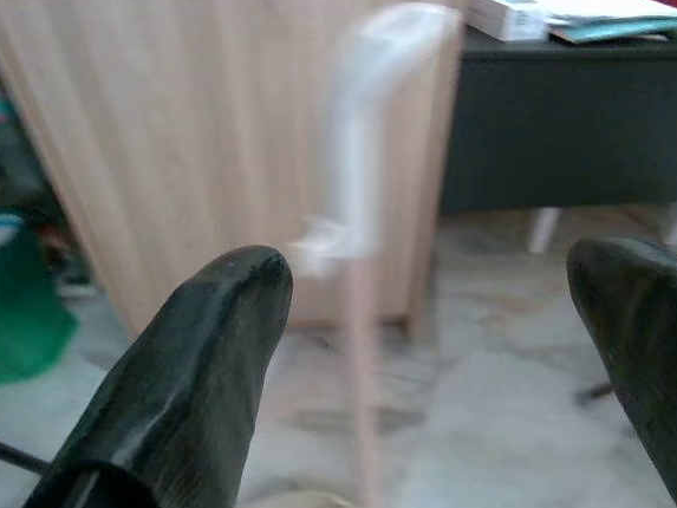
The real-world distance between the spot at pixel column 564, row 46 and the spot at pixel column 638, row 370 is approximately 93.5 cm.
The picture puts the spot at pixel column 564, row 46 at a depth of 84.7 cm.
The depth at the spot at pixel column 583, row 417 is 89.9 cm.
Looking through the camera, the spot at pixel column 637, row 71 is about 85.9 cm away.
